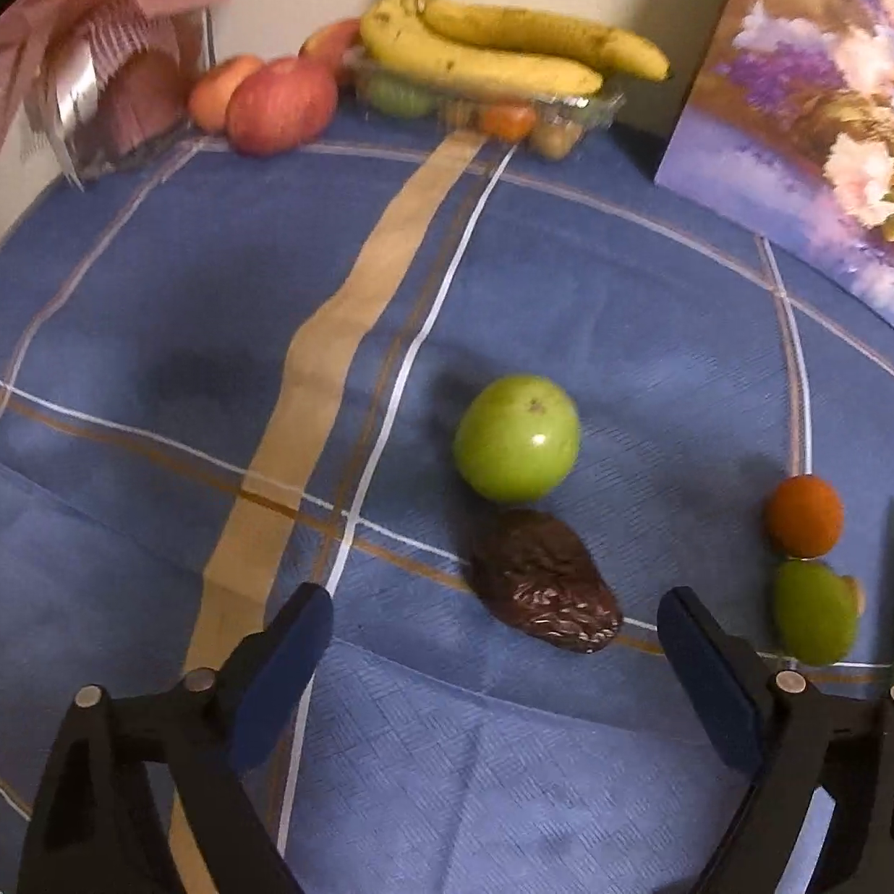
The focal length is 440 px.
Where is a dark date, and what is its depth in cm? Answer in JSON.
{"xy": [535, 575], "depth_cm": 12.6}
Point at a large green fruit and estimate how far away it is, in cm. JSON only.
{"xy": [519, 435], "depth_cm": 12.3}
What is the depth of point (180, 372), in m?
0.15
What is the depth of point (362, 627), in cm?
13.5
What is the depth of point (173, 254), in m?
0.17
